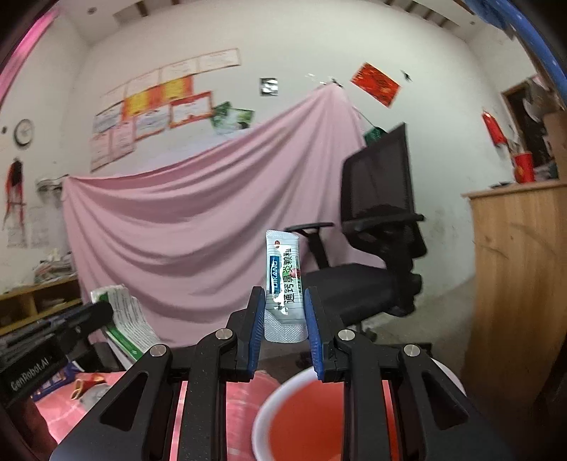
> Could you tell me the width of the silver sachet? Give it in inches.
Something like 0.8in.
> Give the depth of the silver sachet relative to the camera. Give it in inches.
The camera is 5.1in from the silver sachet.
